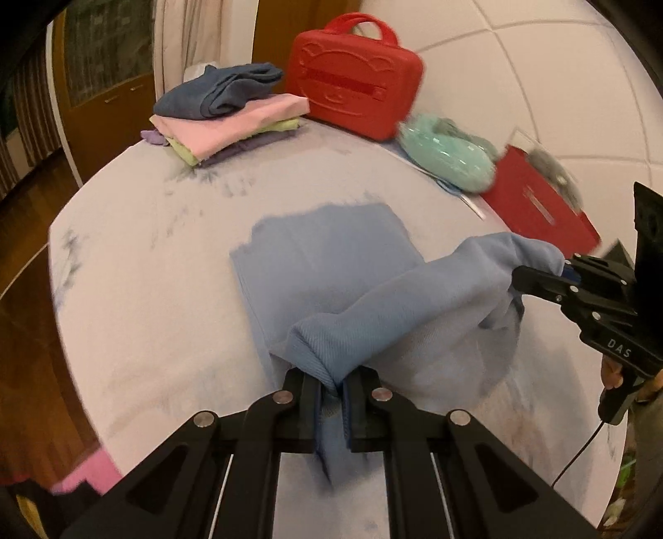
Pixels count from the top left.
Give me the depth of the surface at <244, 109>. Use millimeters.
363 mm
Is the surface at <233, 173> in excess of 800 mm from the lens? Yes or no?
no
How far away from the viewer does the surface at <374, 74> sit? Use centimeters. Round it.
40 cm
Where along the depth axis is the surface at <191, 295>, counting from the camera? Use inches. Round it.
10 in
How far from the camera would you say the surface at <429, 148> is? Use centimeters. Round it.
44 cm
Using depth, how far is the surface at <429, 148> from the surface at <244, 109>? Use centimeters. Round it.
36 cm
